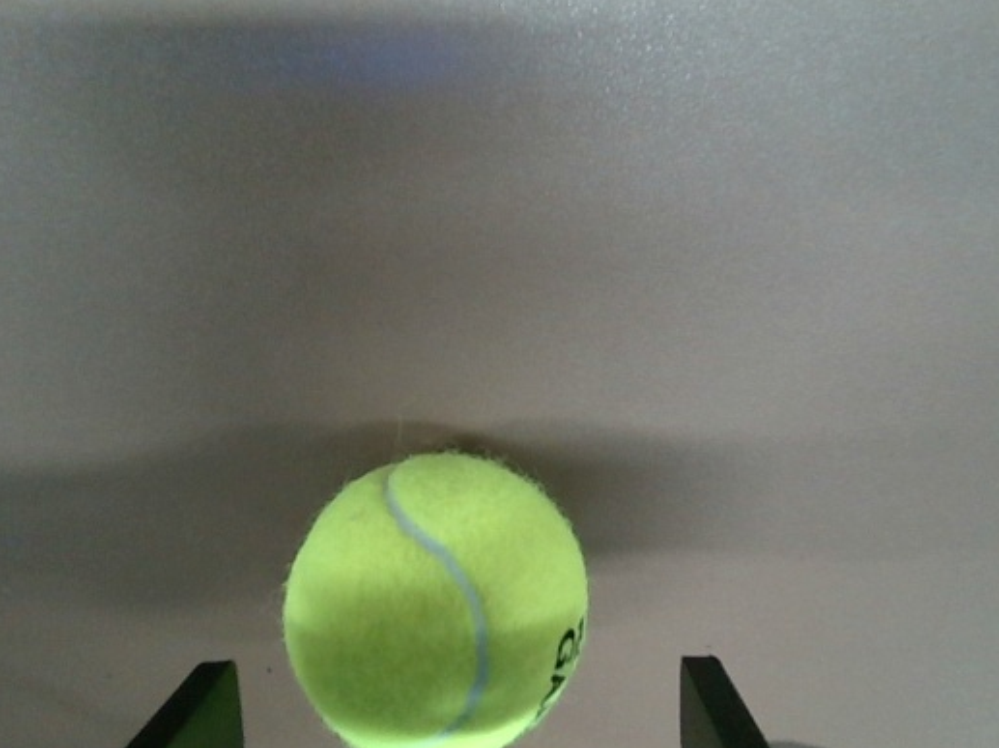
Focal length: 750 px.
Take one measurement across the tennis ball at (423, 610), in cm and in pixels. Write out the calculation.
Actual span ~ 6.3 cm
Opposite edges: (285, 610), (586, 610)
Span in the image = 586 - 285 = 301 px
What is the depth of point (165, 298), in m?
0.165
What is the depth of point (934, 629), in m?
0.223
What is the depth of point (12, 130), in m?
0.148
